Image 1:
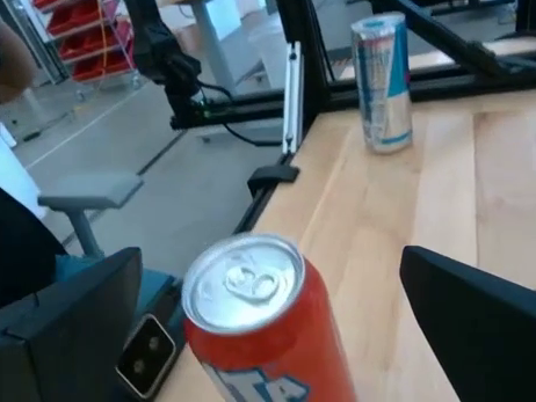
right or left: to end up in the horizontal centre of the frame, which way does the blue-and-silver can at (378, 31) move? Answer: left
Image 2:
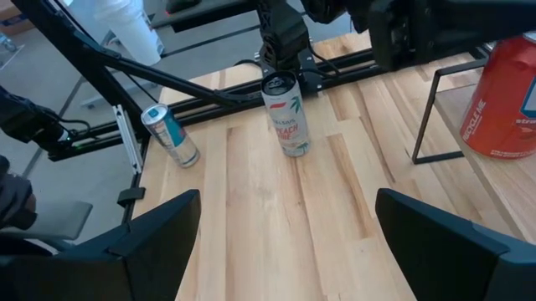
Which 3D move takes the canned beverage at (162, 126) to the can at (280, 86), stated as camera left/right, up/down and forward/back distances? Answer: right: 201mm, up: 50mm, back: 75mm
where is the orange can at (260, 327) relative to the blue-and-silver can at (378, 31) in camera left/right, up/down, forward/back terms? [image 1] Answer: left: 123mm, down: 202mm, back: 214mm
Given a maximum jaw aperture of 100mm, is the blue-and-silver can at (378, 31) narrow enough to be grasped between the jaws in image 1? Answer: yes
